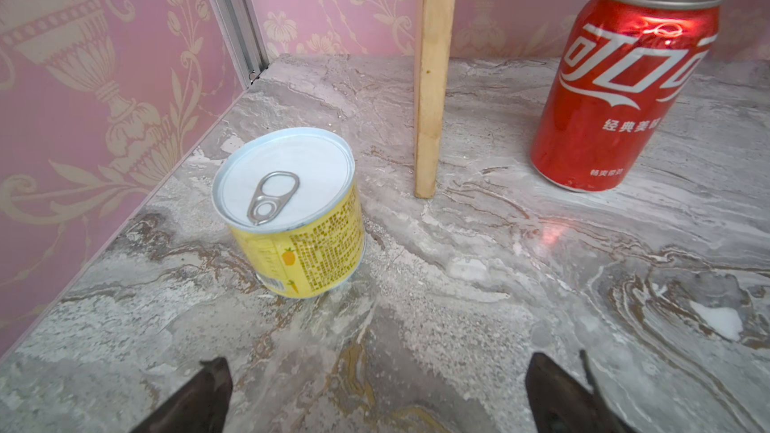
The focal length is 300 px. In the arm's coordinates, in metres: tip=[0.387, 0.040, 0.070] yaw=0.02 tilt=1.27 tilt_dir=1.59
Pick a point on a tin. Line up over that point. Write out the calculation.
Tin: pixel (283, 194)
Spot straight below the gripper: (384, 418)
Gap right in the picture ≈ -0.048 m
Gap up in the picture ≈ 0.077 m
Picture right, in the arm's axes = (cos(yaw), sin(yaw)) = (cos(0.02), sin(0.02)) = (1.000, 0.020)
Picture up, in the arm's axes = (-sin(yaw), cos(yaw)) = (-0.020, 1.000)
Move = gap right × picture right + gap up × picture up = -0.048 × (1.000, 0.020) + 0.077 × (-0.020, 1.000) = (-0.050, 0.076) m
New position = tip + move = (0.387, 0.040) + (-0.050, 0.076) = (0.337, 0.116) m
Length of the move = √((-0.050)² + 0.076²) = 0.091 m
Lined up before moving (within 0.02 m)? 0.091 ≥ 0.02, so no
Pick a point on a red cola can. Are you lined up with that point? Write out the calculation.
Red cola can: pixel (643, 32)
Spot straight below the gripper: (384, 418)
Gap right in the picture ≈ 0.133 m
Gap up in the picture ≈ 0.126 m
Picture right, in the arm's axes = (cos(yaw), sin(yaw)) = (cos(0.02), sin(0.02)) = (1.000, 0.020)
Picture up, in the arm's axes = (-sin(yaw), cos(yaw)) = (-0.020, 1.000)
Move = gap right × picture right + gap up × picture up = 0.133 × (1.000, 0.020) + 0.126 × (-0.020, 1.000) = (0.130, 0.129) m
New position = tip + move = (0.387, 0.040) + (0.130, 0.129) = (0.517, 0.169) m
Length of the move = √(0.130² + 0.129²) = 0.183 m
Lined up (within 0.02 m)? 0.183 ≥ 0.02, so no
